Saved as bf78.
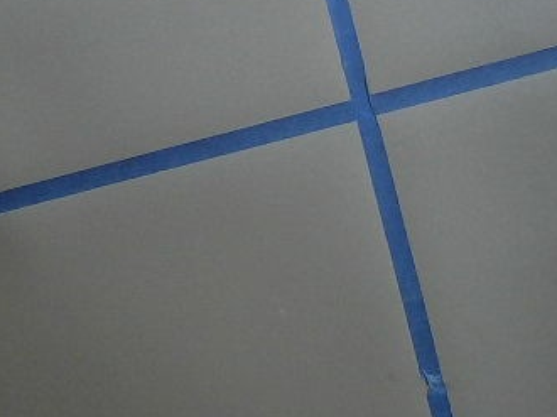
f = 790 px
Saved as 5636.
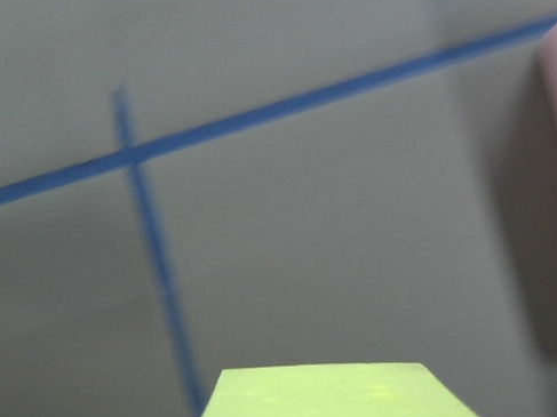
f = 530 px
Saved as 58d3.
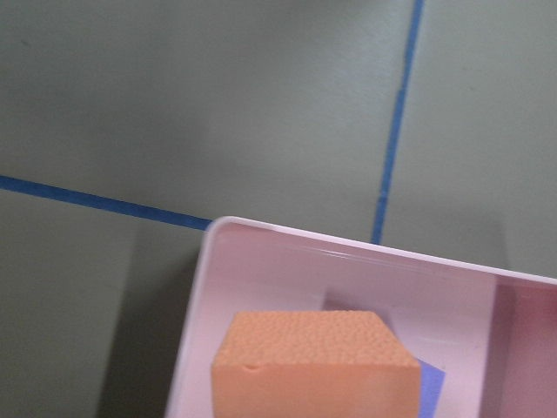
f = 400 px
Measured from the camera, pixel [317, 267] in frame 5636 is thirty-one centimetres away.
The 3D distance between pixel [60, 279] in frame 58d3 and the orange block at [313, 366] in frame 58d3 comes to twenty-eight centimetres.
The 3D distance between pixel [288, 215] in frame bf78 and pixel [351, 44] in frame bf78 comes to eight centimetres.
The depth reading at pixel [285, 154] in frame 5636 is thirty-one centimetres.
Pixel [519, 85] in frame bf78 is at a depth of thirty-five centimetres.
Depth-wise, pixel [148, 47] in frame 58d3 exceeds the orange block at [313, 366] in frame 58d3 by twenty-four centimetres.
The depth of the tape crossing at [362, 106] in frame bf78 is thirty-six centimetres.
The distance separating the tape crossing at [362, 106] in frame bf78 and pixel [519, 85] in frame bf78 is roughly seven centimetres.
